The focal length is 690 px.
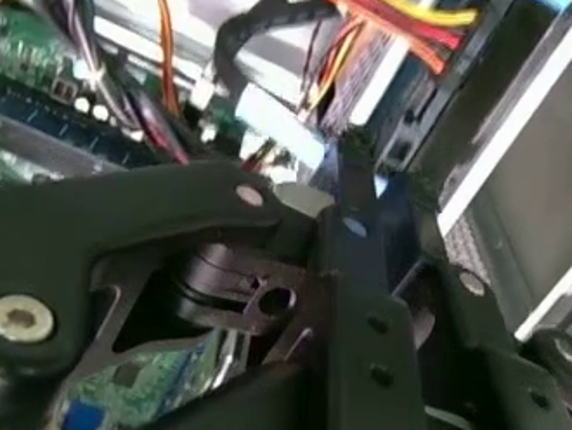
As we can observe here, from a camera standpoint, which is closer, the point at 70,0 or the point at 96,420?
the point at 70,0

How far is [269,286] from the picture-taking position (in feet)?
0.370

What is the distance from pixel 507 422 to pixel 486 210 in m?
0.252

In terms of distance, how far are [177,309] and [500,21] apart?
0.118m

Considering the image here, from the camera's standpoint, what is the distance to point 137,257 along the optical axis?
0.303 ft

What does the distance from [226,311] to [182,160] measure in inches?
7.45

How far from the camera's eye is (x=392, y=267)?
0.138m

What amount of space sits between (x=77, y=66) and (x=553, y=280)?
23.1cm

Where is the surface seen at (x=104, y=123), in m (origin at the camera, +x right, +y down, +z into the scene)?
(-0.087, -0.044, 0.339)

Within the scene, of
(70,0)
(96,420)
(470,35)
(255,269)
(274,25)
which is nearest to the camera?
(255,269)

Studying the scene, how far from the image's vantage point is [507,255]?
0.287 m

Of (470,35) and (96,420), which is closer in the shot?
(470,35)

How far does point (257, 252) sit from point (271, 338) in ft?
0.048

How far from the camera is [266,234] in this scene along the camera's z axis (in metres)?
0.114

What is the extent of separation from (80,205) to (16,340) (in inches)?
1.07

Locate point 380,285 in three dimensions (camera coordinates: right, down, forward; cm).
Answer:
(1.5, 1.1, 10.5)

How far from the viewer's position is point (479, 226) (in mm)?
315

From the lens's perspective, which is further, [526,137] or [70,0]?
[526,137]

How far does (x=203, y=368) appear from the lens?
0.360 metres

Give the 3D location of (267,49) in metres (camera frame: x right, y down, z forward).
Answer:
(-0.009, -0.081, 0.342)

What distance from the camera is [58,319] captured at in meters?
0.072

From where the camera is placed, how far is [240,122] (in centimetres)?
35.0

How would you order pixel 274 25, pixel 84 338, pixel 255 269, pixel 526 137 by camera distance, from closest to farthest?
pixel 84 338, pixel 255 269, pixel 274 25, pixel 526 137
